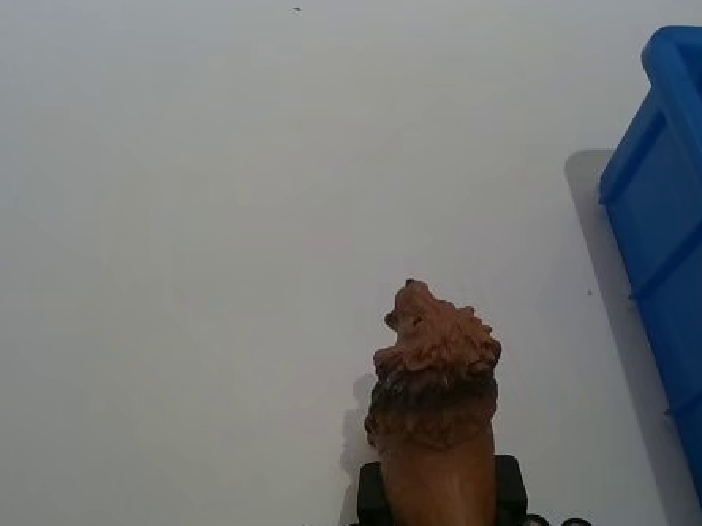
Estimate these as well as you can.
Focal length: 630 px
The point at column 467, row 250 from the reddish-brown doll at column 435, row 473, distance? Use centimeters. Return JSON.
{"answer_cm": 9.6}
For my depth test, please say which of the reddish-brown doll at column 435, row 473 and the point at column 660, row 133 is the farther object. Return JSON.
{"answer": "point at column 660, row 133"}
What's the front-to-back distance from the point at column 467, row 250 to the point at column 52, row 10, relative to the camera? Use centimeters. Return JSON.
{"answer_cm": 4.0}
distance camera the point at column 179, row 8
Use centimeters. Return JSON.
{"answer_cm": 27.5}
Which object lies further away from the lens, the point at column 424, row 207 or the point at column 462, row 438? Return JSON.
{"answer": "point at column 424, row 207"}
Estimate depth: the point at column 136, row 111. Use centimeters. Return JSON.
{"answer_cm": 24.2}
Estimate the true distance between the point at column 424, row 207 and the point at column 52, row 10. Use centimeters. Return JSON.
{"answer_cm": 17.3}
